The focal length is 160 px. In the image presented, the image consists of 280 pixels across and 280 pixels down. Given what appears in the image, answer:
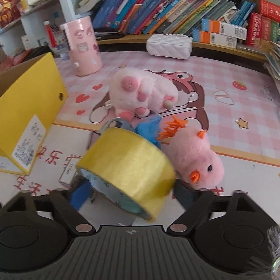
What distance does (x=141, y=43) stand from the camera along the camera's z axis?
0.485 meters

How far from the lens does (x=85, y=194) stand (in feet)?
0.368

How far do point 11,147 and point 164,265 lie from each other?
232mm

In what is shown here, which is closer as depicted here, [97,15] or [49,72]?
[49,72]

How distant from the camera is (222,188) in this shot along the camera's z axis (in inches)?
6.69

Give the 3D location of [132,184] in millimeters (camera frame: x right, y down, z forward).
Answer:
(-4, 29, 103)

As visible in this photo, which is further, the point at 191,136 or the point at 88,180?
the point at 191,136

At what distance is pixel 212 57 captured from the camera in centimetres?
42.1

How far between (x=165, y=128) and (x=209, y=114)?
0.107m

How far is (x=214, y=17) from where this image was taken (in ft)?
1.194

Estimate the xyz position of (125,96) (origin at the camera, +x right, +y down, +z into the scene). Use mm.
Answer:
(-20, -61, 219)

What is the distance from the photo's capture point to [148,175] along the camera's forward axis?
0.360ft

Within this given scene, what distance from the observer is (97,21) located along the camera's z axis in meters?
0.503

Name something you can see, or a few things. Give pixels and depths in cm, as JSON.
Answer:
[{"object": "bigger pink paw plush", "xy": [143, 92], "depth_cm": 21.5}, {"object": "pink chick plush", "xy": [197, 159], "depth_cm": 15.2}, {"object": "bench", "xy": [244, 121], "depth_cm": 23.6}]

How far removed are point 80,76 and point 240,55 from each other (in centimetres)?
48.4

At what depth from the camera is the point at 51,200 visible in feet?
0.242

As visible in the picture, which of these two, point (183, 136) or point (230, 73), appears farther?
point (230, 73)

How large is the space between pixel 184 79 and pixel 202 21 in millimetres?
239
